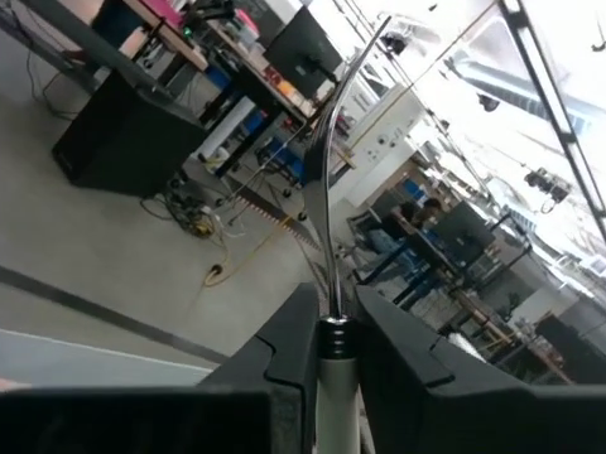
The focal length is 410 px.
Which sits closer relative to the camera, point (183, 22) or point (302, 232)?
point (183, 22)

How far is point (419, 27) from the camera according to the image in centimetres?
498.1

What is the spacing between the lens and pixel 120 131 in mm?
1903

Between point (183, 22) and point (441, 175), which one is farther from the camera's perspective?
point (441, 175)

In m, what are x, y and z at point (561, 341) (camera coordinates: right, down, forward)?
(2.899, 1.285, 4.582)

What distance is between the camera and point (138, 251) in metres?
1.990

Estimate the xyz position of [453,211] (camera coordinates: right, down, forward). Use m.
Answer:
(1.473, -0.154, 4.017)

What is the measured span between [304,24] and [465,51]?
283.2 centimetres

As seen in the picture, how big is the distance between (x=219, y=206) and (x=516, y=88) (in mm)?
3200

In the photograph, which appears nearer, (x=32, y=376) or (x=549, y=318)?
(x=32, y=376)

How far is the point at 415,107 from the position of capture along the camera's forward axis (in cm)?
504.8

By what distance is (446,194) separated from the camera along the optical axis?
5075mm

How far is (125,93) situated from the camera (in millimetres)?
1866

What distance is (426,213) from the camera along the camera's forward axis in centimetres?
446.1

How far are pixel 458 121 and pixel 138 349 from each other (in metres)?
4.704

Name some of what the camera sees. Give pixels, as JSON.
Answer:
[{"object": "white-handled fork", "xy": [320, 187]}]

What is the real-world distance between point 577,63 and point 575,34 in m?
0.316

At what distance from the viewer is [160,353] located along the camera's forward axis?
1587 mm
